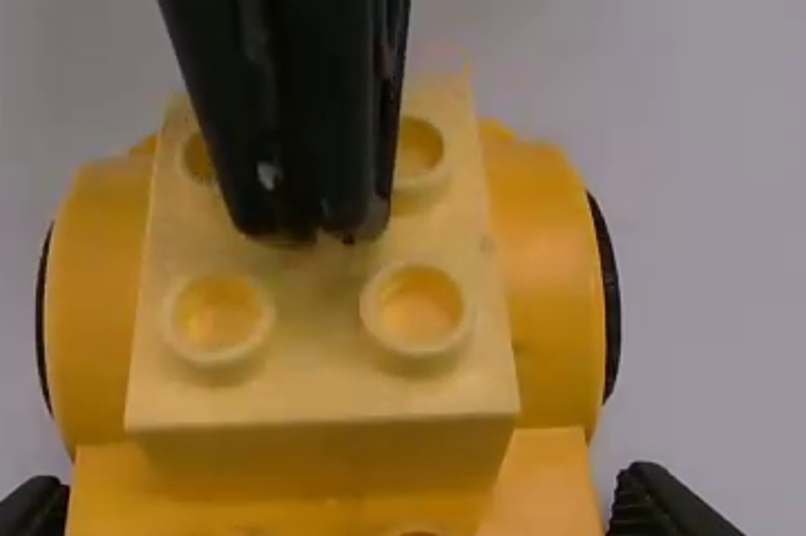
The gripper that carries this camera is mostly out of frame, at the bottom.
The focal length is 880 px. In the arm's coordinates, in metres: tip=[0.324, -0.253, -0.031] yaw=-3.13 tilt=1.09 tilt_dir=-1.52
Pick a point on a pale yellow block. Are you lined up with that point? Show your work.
Pale yellow block: at (320, 360)
Going straight down, the gripper lands at: (342, 523)
Gap right in the picture ≈ 0.001 m
Gap up in the picture ≈ 0.002 m
Picture right, in the arm's axes = (cos(yaw), sin(yaw)) = (cos(-3.13), sin(-3.13)) = (-1.000, -0.012)
Picture up, in the arm's axes = (-sin(yaw), cos(yaw)) = (0.012, -1.000)
Move = gap right × picture right + gap up × picture up = 0.001 × (-1.000, -0.012) + 0.002 × (0.012, -1.000) = (-0.001, -0.002) m
Goal = tip + move = (0.324, -0.253) + (-0.001, -0.002) = (0.323, -0.255) m
Distance to move = √((-0.001)² + (-0.002)²) = 0.002 m
Lined up (within 0.02 m)? 0.002 < 0.02, so yes
